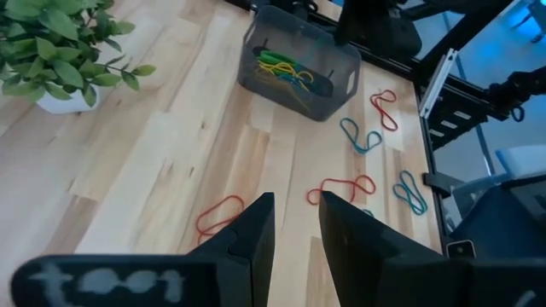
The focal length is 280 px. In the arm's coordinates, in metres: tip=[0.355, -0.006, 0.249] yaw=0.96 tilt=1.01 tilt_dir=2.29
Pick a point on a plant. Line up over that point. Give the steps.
Plant: at (54, 30)
Going straight down, the gripper lands at: (206, 298)
Gap right in the picture ≈ -0.180 m
Gap up in the picture ≈ 0.183 m
Picture right, in the arm's axes = (cos(yaw), sin(yaw)) = (cos(0.96), sin(0.96)) = (0.574, 0.819)
Picture up, in the arm's axes = (-sin(yaw), cos(yaw)) = (-0.819, 0.574)
Move = gap right × picture right + gap up × picture up = -0.180 × (0.574, 0.819) + 0.183 × (-0.819, 0.574) = (-0.253, -0.042) m
Target = tip + move = (0.355, -0.006) + (-0.253, -0.042) = (0.102, -0.048) m
Distance to move = √((-0.253)² + (-0.042)²) = 0.256 m
Lined up before moving (within 0.02 m)? 0.256 ≥ 0.02, so no
